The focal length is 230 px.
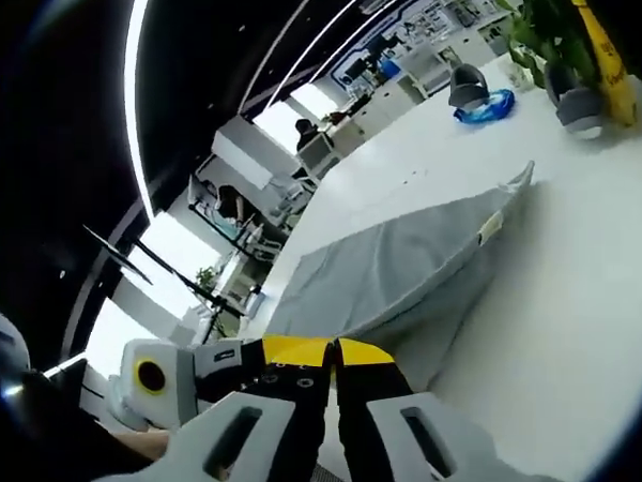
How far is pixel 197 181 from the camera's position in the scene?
1.73 m

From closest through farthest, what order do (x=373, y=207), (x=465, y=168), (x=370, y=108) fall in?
(x=465, y=168)
(x=373, y=207)
(x=370, y=108)

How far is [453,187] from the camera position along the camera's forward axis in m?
0.35

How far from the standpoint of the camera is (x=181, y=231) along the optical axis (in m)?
4.00

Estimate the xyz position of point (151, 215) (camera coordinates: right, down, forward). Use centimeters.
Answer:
(-322.8, -46.5, 339.3)

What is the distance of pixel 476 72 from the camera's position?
13.70 inches

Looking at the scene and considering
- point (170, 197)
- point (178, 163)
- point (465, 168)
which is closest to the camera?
point (465, 168)

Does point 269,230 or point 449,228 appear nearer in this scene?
point 449,228

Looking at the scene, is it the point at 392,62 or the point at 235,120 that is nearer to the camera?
the point at 392,62

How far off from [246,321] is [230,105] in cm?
452.2

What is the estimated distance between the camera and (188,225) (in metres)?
4.11

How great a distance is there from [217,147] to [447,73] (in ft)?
14.66

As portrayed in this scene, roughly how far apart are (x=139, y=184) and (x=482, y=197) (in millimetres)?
3604

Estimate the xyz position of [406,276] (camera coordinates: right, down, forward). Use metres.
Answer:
(0.130, 0.055, 0.327)

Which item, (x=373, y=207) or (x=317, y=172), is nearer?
(x=373, y=207)

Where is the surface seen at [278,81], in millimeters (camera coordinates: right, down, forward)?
(-1084, -3970, 4573)

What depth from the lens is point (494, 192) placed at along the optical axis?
0.26 meters

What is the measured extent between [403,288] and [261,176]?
15.163ft

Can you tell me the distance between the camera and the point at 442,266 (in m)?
0.26

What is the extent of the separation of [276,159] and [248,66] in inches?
81.52

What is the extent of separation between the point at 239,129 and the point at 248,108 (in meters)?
0.88

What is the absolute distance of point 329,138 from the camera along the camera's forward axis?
8.271ft

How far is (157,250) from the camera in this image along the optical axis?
11.903 feet
